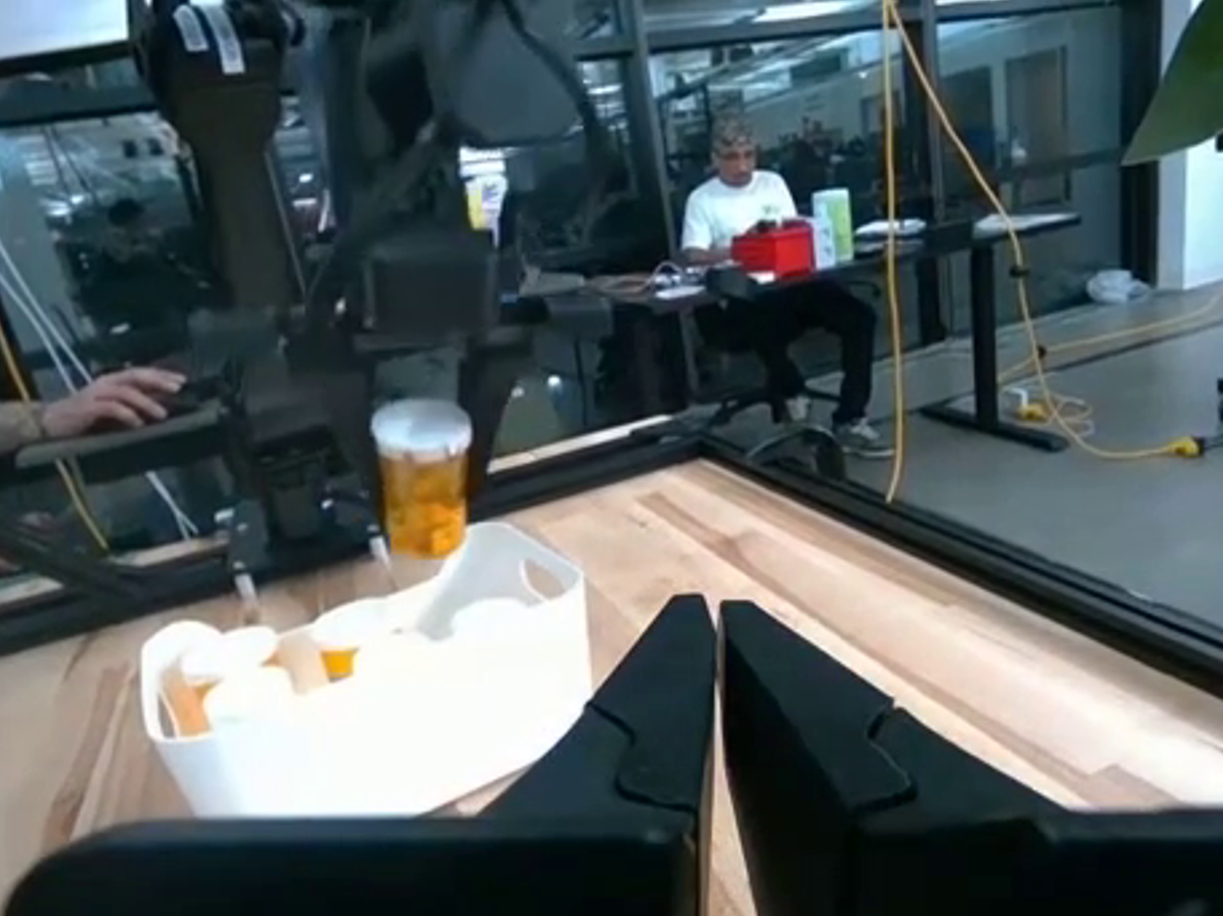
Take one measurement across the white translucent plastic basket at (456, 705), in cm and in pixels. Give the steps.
Physical span: about 18.0 cm
Edge pixels: (170, 766), (585, 622)
Span in the image = sqrt((585 - 170)^2 + (766 - 622)^2) = 439 px
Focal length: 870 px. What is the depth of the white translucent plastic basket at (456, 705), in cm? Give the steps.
Depth = focal length * physical span / span in the image = 870 * 18.0 / 439 = 35.7 cm
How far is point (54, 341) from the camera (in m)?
3.106
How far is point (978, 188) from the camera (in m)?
3.695
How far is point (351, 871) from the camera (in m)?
0.035
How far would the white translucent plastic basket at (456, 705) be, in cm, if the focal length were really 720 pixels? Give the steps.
Depth = focal length * physical span / span in the image = 720 * 18.0 / 439 = 29.5 cm
